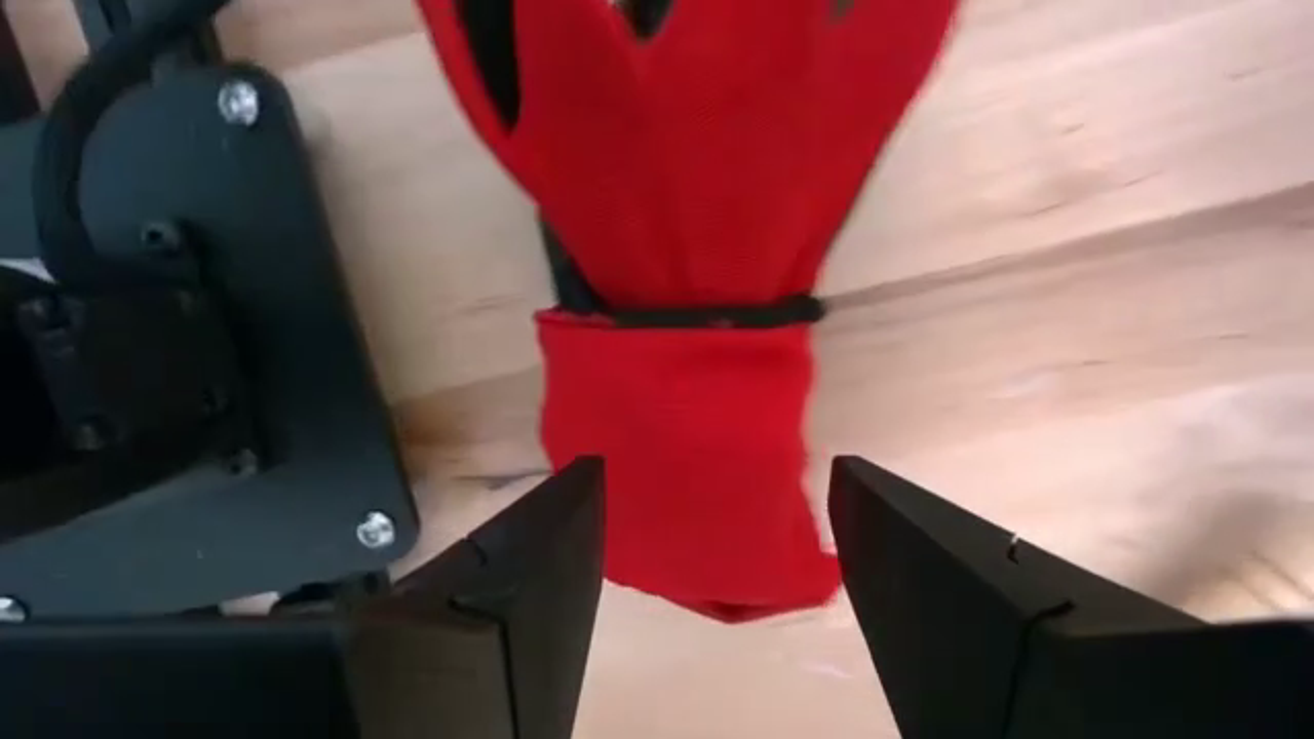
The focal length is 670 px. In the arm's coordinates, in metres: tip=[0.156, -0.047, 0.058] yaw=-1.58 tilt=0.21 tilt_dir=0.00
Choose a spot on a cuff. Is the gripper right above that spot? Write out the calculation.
Cuff: pixel (678, 483)
Spot straight below the gripper: (707, 431)
Gap right in the picture ≈ -0.007 m
Gap up in the picture ≈ -0.013 m
Picture right, in the arm's axes = (cos(yaw), sin(yaw)) = (cos(-1.58), sin(-1.58)) = (-0.009, -1.000)
Picture up, in the arm's axes = (-sin(yaw), cos(yaw)) = (1.000, -0.009)
Move = gap right × picture right + gap up × picture up = -0.007 × (-0.009, -1.000) + (-0.013) × (1.000, -0.009) = (-0.013, 0.007) m
Target = tip + move = (0.156, -0.047) + (-0.013, 0.007) = (0.143, -0.040) m
Distance to move = √((-0.013)² + 0.007²) = 0.015 m
Lined up (within 0.02 m)? 0.015 < 0.02, so yes
